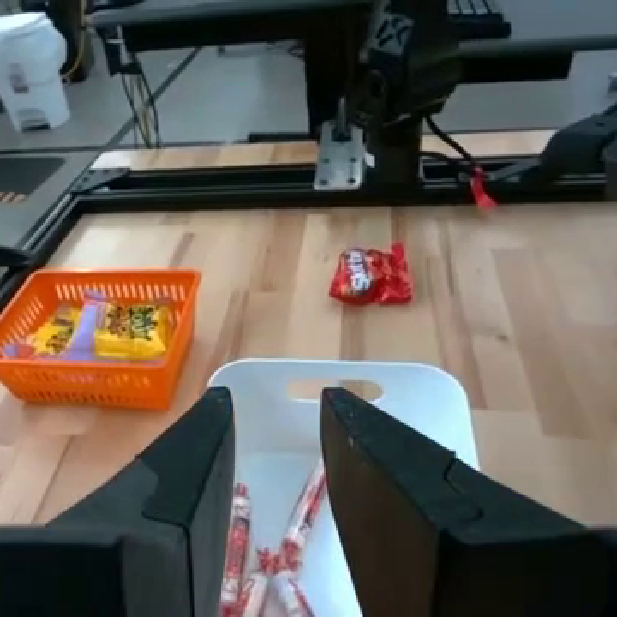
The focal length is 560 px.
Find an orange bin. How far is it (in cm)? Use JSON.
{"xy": [53, 383], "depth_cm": 40.5}
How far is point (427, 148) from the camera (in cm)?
65.6
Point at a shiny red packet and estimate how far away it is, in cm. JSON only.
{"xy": [372, 271], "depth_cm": 47.4}
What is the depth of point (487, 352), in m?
0.413
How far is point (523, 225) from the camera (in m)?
0.532
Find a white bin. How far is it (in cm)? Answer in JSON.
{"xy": [19, 41], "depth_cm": 318.1}
